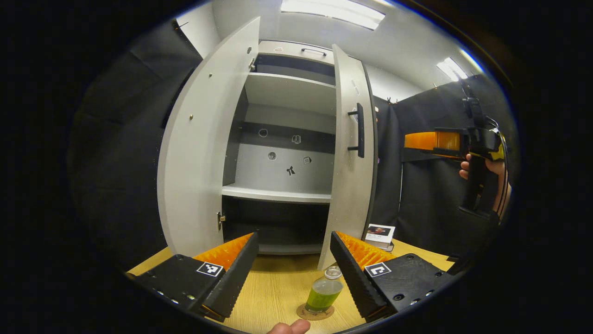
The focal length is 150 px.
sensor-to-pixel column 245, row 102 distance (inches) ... 22
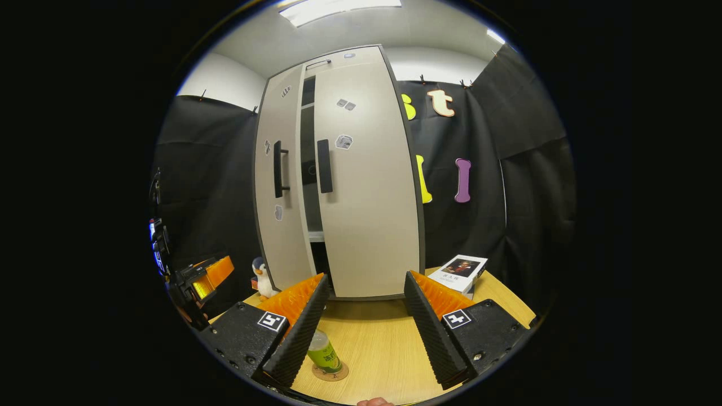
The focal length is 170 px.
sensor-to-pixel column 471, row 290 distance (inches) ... 15
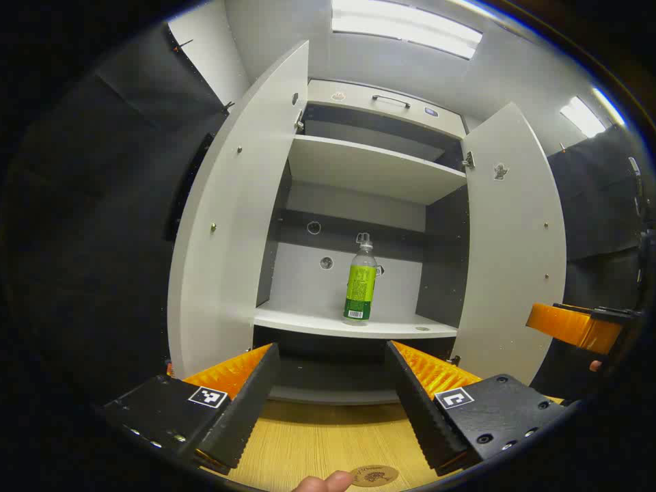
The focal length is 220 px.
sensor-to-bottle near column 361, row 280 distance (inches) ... 18
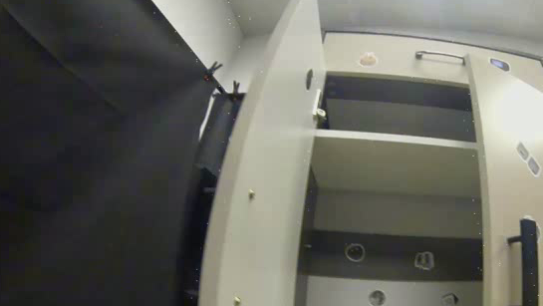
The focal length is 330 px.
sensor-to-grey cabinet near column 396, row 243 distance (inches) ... 25
